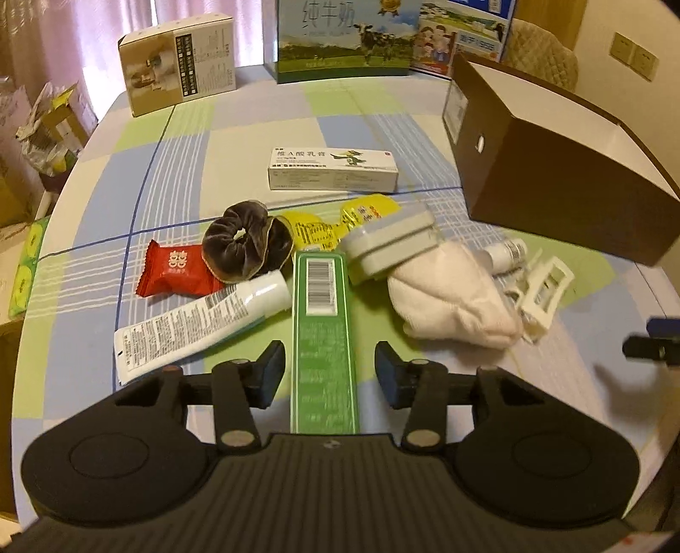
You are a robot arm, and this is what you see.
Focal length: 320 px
### Relative to the camera, is pixel (373, 217) nearer than pixel (391, 112)?
Yes

### Can you tell me which is farther away, pixel (150, 462) or pixel (236, 207)?
Farther: pixel (236, 207)

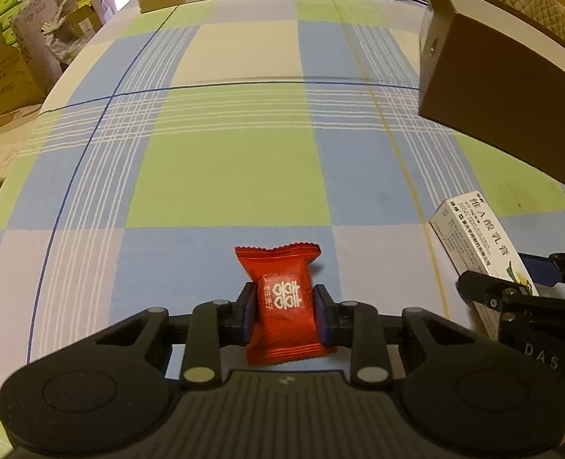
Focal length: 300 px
### Relative to the camera, is pixel (125, 76) nearer than pixel (442, 18)?
No

### Can you tell me which is farther away, pixel (406, 154) or pixel (196, 10)?
Farther: pixel (196, 10)

